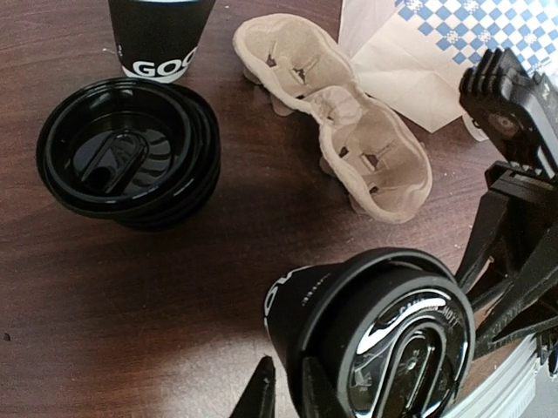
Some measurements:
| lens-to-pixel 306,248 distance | 227 mm |
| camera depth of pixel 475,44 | 201 mm |
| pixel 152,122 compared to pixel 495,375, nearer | Pixel 152,122 |
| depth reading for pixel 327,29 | 317 mm |
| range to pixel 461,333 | 99 mm |
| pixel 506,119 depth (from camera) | 84 mm |
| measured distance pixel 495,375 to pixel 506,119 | 385 mm |
